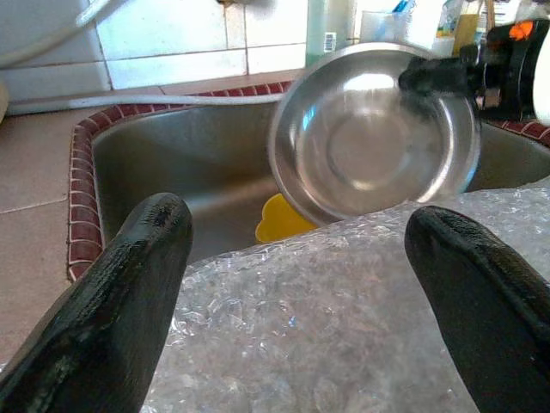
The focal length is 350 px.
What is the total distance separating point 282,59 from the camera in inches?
21.27

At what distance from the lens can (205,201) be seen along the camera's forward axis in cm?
47.7

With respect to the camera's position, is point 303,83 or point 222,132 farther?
point 222,132

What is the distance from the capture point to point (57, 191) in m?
0.246

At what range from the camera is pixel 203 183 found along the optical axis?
475 millimetres

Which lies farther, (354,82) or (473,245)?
(354,82)

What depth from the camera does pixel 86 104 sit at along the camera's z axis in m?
0.386

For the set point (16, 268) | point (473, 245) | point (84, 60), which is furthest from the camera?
point (84, 60)

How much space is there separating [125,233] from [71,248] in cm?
14.5

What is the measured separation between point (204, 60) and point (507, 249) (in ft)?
1.606

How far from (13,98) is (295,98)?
1.137ft

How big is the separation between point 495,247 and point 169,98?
403 mm

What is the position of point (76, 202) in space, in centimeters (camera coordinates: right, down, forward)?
(-13.6, -0.2, 23.3)

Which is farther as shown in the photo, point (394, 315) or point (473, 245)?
point (394, 315)

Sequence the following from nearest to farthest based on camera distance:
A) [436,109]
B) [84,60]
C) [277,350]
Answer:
1. [277,350]
2. [436,109]
3. [84,60]

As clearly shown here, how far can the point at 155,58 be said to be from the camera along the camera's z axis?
1.499 ft

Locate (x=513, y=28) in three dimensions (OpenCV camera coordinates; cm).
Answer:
(14.7, -11.0, 21.6)

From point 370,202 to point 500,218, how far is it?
142mm

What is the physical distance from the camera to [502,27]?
22.4 centimetres

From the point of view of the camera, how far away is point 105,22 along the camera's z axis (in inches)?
16.31

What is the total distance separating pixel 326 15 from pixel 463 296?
491mm

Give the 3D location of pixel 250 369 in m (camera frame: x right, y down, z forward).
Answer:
(-0.008, 0.046, 0.098)

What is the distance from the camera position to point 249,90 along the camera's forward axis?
46.1 cm
